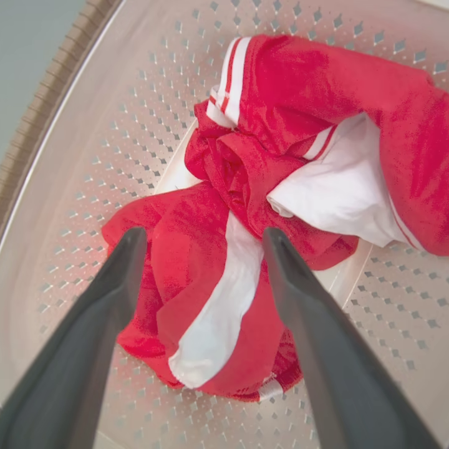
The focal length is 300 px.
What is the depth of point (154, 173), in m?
0.267
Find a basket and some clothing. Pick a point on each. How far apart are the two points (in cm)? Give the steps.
Basket: at (77, 156), depth ≈ 19.3 cm
Clothing: at (345, 113), depth ≈ 16.8 cm
Offset across the image ≈ 16.2 cm
Depth offset = 19.3 - 16.8 = 2.5 cm
Distance = √(offset across the image² + depth offset²) = √(16.2² + 2.5²) = 16.4 cm
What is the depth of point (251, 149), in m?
0.195
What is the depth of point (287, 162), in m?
0.198
